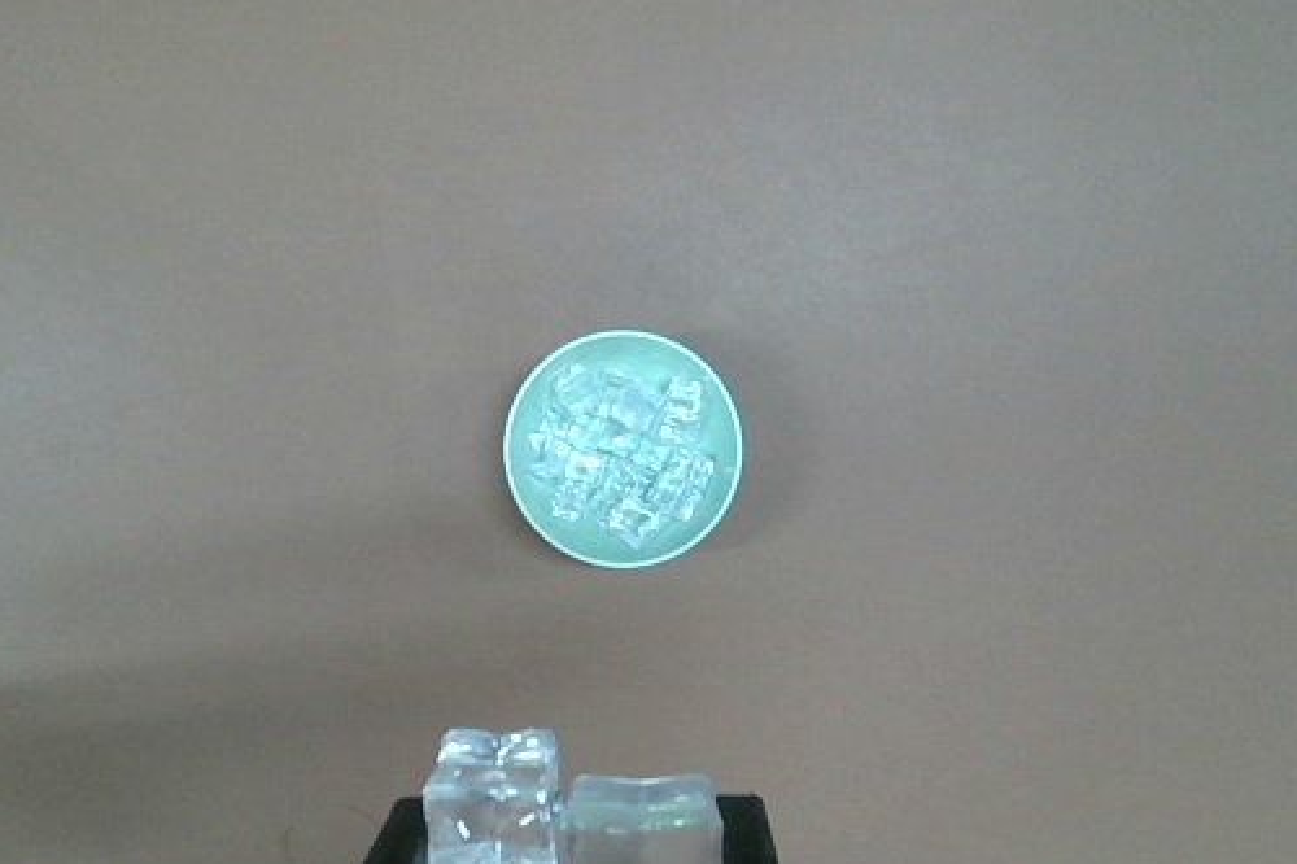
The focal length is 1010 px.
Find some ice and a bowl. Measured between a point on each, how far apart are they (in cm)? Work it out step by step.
Ice: at (491, 790), depth ≈ 14.9 cm
Bowl: at (652, 359), depth ≈ 57.1 cm
Offset in the image plane ≈ 11.8 cm
Depth offset = 57.1 − 14.9 = 42.2 cm
Distance = √(offset in the image plane² + depth offset²) = √(11.8² + 42.2²) = 43.8 cm
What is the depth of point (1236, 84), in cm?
58.1
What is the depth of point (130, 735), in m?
0.640
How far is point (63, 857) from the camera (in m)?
0.651
